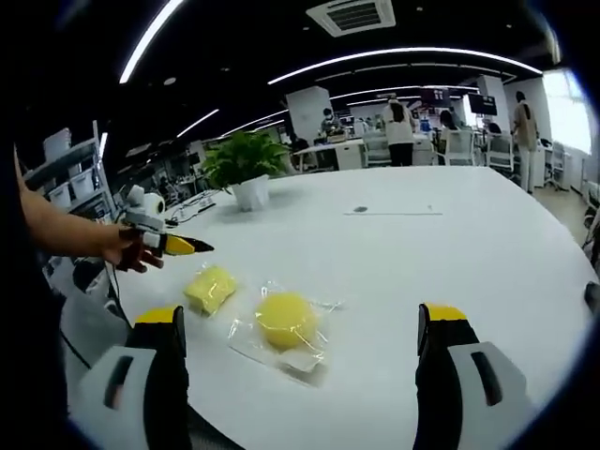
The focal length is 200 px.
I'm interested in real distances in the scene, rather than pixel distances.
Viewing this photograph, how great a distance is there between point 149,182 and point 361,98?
6.807 metres

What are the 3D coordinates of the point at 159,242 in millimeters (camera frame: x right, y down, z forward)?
(-241, 35, 271)

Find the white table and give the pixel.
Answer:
(450, 272)

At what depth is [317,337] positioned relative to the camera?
23.1cm

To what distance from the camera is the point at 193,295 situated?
305 millimetres

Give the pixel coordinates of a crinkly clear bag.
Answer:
(298, 361)

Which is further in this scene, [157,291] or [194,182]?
[194,182]

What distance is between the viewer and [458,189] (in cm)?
52.4

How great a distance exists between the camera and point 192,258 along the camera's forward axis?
52.5 cm

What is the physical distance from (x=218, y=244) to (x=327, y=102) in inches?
216.37

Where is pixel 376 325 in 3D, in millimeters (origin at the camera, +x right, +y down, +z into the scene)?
(100, 139, 224)

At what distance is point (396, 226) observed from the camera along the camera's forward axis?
436 mm

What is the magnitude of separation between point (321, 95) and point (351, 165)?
310.1 cm

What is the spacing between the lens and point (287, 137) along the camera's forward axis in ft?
17.612

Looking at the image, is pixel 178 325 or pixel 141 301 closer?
pixel 178 325

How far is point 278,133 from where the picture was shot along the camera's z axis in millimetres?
5362

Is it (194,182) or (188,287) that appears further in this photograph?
(194,182)

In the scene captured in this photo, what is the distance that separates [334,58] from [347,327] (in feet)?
14.154

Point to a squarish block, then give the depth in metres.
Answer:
[210, 288], 0.323 metres

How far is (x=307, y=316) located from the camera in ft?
0.755

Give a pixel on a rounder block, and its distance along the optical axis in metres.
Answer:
(283, 319), 0.229 metres
